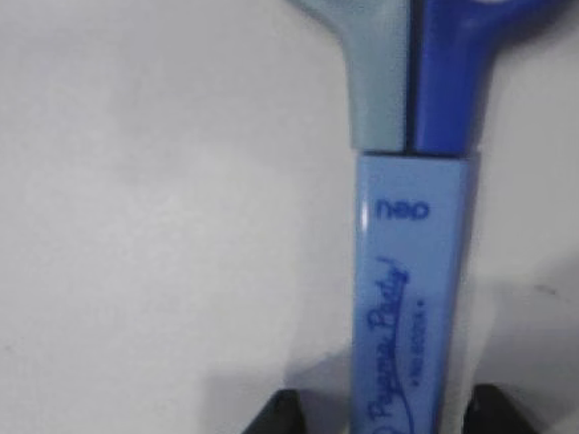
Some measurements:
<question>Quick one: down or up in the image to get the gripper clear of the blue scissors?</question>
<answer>down</answer>
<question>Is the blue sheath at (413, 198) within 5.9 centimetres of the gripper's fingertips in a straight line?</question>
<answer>yes</answer>
